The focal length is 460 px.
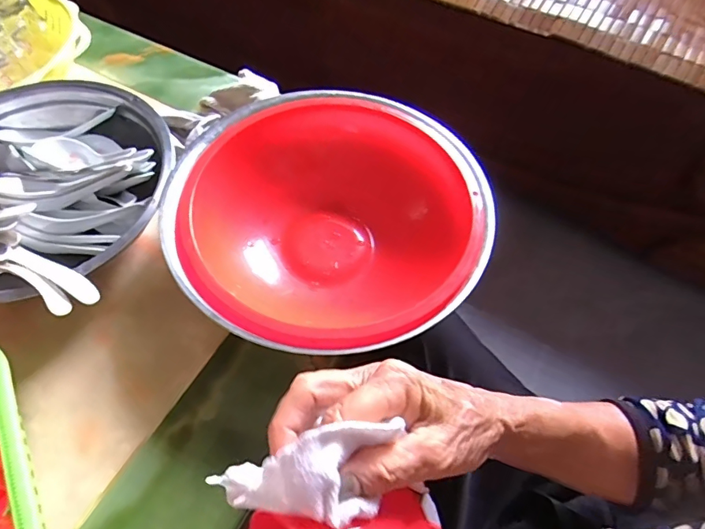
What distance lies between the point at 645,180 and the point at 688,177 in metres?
0.06

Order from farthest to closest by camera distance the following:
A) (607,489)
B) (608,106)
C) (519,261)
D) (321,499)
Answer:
(519,261), (608,106), (607,489), (321,499)

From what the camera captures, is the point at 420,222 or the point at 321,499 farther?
the point at 420,222

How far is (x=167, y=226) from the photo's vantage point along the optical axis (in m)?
0.38

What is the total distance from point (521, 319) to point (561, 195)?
0.27 meters

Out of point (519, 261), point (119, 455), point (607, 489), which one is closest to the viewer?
point (607, 489)

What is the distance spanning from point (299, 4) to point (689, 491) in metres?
0.95

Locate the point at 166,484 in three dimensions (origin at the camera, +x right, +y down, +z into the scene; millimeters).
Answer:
(-142, 167, 337)

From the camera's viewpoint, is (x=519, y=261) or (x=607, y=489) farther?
(x=519, y=261)

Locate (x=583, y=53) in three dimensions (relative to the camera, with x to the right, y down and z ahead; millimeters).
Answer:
(372, -343, 787)

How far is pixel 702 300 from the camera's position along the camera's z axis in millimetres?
1019

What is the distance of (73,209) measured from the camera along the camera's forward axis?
41.5cm

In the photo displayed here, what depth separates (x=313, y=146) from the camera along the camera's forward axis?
440mm

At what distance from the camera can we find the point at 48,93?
17.83 inches

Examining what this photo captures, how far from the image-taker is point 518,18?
792 millimetres

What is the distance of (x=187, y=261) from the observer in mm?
360

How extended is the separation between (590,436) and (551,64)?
70.1 cm

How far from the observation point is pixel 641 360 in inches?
39.71

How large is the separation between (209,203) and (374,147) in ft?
0.55

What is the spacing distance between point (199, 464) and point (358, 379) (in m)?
0.17

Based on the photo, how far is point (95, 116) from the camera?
1.537 feet

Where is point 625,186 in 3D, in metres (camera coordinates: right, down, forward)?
(0.517, -0.150, 0.934)

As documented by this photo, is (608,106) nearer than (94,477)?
No
